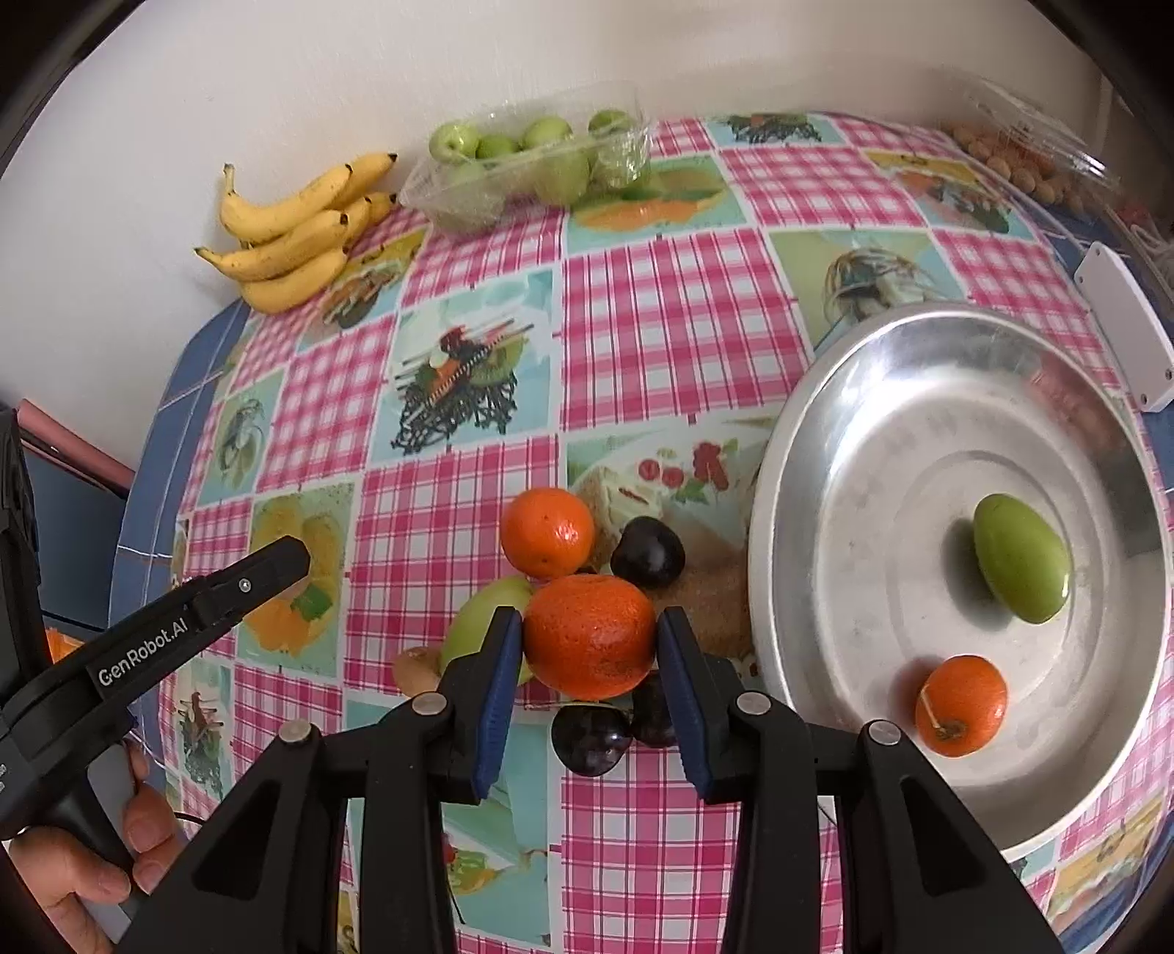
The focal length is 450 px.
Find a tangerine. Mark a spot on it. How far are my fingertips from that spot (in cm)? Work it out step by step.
Where the fingertips would meet: at (588, 628), depth ≈ 12.9 cm
Tangerine: at (588, 630), depth ≈ 11.2 cm
Ahead = object depth - fingertip depth = 11.2 - 12.9 = -1.7 cm
Right of the fingertips ≈ 0.0 cm
Down from the fingertips ≈ -0.4 cm
Distance = sqrt(ahead^2 + right^2 + down^2) = sqrt((-1.7)^2 + 0.0^2 + (-0.4)^2) = 1.7 cm
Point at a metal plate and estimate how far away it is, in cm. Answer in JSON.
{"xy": [927, 412], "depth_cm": 15.9}
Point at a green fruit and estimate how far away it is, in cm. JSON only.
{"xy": [511, 591], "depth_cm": 16.0}
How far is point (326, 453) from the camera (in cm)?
26.2
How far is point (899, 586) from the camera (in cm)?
14.5
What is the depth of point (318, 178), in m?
0.286
